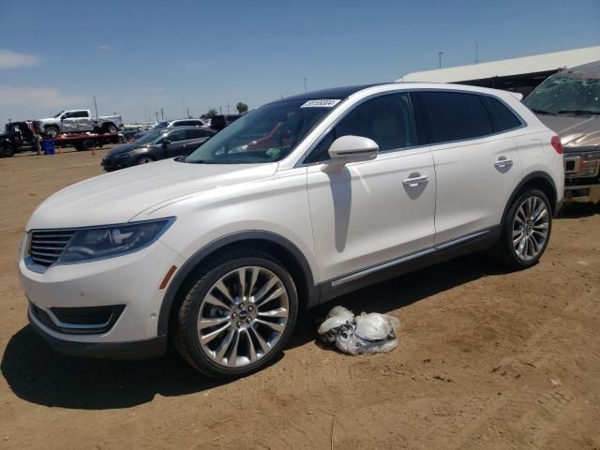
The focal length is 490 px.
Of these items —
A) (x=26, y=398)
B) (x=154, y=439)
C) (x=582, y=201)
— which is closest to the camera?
(x=154, y=439)

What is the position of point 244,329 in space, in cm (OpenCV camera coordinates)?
(-34, 65, 300)

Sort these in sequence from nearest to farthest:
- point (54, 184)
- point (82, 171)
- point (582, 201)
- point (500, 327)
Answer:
point (500, 327), point (582, 201), point (54, 184), point (82, 171)

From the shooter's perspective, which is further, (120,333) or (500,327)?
(500,327)

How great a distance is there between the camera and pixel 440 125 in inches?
156

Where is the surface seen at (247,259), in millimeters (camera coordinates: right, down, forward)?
(-312, 205, 2914)

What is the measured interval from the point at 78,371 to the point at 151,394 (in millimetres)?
666

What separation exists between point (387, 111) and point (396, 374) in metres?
1.93

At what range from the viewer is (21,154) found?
34.2 meters

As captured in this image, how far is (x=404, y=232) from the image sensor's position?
3633 millimetres

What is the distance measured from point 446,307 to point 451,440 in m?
1.70

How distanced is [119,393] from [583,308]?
3458 mm

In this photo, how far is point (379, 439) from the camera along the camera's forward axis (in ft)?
8.02

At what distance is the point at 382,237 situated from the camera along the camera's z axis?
3.50 metres

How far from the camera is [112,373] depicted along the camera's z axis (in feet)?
10.7

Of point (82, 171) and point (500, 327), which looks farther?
point (82, 171)

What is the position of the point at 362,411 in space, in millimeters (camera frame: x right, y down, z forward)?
(343, 1024, 2674)

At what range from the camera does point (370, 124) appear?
359 centimetres

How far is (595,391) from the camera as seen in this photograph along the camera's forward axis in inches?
107

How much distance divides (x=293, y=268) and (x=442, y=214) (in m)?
1.40

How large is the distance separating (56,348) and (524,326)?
3.14 meters

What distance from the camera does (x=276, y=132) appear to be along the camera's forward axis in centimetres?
363

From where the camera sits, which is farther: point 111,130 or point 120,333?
point 111,130
